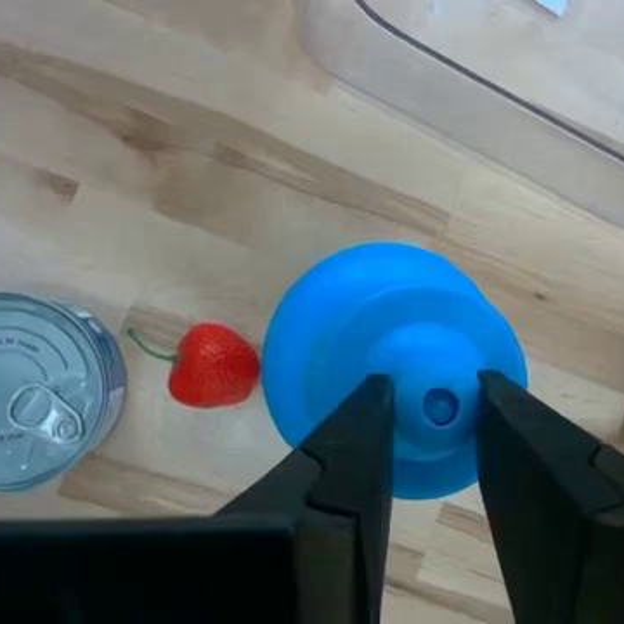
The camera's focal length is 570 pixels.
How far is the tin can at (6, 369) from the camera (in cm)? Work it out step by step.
True size ≈ 8.4 cm
Edge pixels: (6, 293), (6, 491)
Apparent size = 491 − 293 = 198 px
Depth = focal length × true size / apparent size = 570 × 8.4 / 198 = 24.2 cm
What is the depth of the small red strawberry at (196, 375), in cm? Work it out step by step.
True size ≈ 3.7 cm
Edge pixels: (192, 327), (200, 408)
Apparent size = √((200 − 192)² + (408 − 327)²) = 81 px
Depth = focal length × true size / apparent size = 570 × 3.7 / 81 = 26.0 cm
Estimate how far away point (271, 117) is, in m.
0.29
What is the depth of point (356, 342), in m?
0.11
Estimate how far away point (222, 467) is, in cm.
28.2
